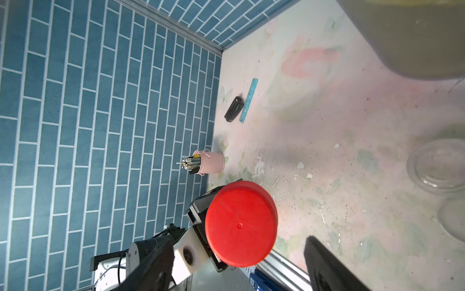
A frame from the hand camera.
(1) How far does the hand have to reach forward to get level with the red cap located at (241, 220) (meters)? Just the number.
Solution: 0.040
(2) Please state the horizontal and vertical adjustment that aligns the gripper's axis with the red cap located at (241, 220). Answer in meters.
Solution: right by 0.005 and down by 0.027
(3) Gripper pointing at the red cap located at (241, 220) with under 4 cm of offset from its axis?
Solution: Yes
